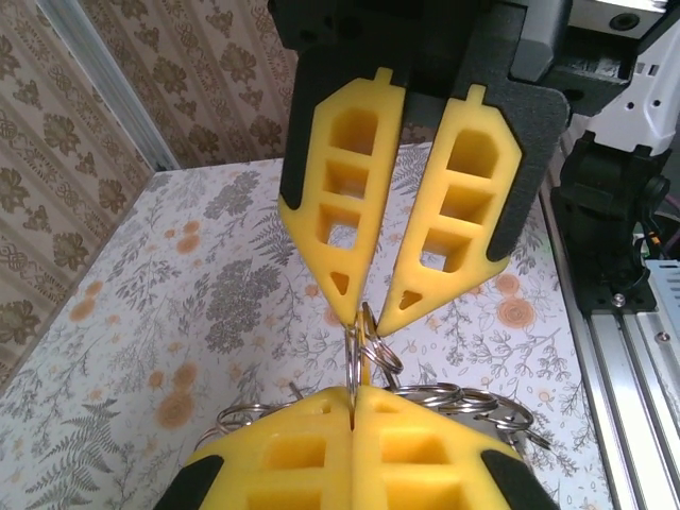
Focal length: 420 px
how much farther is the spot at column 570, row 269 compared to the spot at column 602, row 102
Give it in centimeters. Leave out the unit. 35.9
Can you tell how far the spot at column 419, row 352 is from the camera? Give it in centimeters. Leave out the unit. 45.3
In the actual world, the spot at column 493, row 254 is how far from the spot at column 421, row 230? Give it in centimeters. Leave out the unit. 1.9
